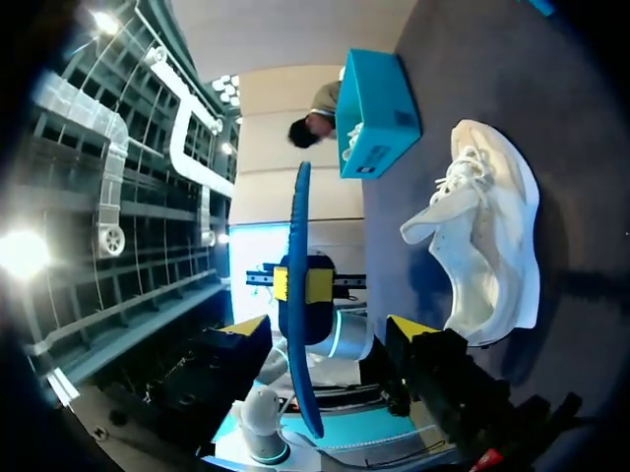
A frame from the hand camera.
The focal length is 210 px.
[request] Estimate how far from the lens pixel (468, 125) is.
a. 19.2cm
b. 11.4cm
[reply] a
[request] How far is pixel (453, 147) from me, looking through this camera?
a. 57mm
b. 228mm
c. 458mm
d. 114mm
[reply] b
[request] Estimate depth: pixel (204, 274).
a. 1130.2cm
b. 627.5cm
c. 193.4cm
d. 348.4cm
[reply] b
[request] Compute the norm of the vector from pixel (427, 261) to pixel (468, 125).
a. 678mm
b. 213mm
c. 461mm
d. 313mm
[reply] d
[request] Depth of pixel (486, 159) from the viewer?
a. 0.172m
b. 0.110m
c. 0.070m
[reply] a
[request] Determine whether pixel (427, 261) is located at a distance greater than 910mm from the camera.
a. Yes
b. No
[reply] b
